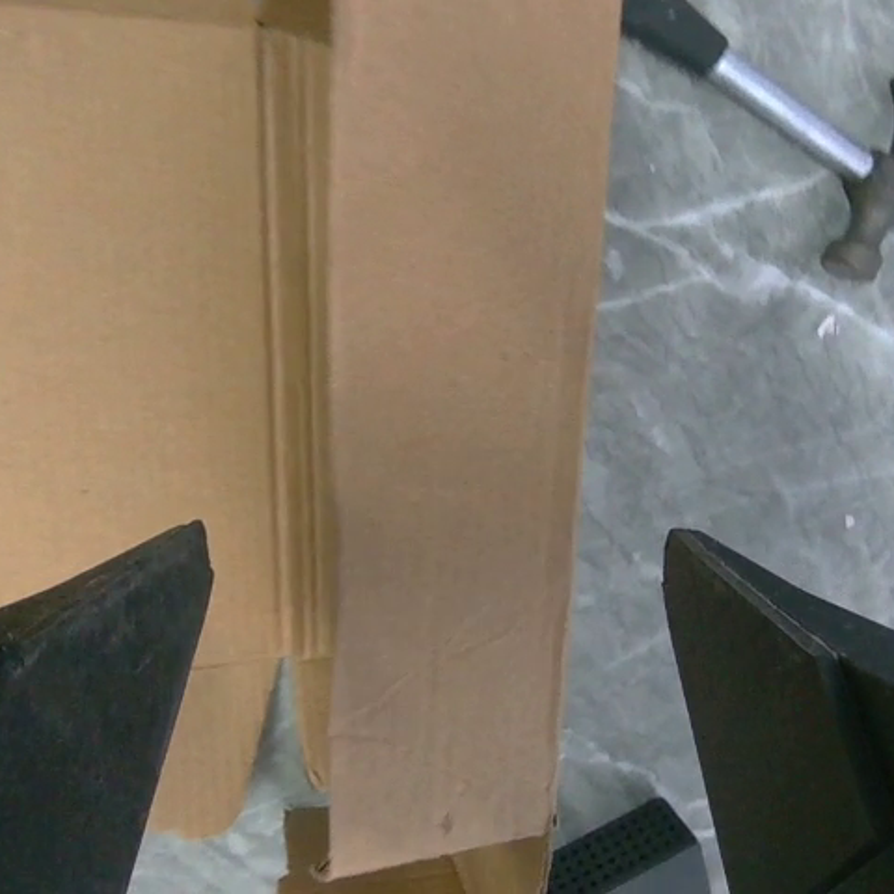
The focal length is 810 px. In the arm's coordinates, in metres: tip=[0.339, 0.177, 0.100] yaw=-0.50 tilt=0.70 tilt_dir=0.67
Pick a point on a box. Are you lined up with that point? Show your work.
Box: pixel (131, 265)
Spot straight below the gripper: (436, 544)
Gap right in the image ≈ -0.055 m
Gap up in the image ≈ 0.049 m
Image right, in the arm's axes = (cos(yaw), sin(yaw)) = (cos(-0.50), sin(-0.50)) = (0.878, -0.479)
Image up, in the arm's axes = (-sin(yaw), cos(yaw)) = (0.479, 0.878)
Move = gap right × image right + gap up × image up = -0.055 × (0.878, -0.479) + 0.049 × (0.479, 0.878) = (-0.025, 0.069) m
New position = tip + move = (0.339, 0.177) + (-0.025, 0.069) = (0.314, 0.246) m
Distance to move = √((-0.025)² + 0.069²) = 0.073 m
Lined up (within 0.02 m)? 0.073 ≥ 0.02, so no
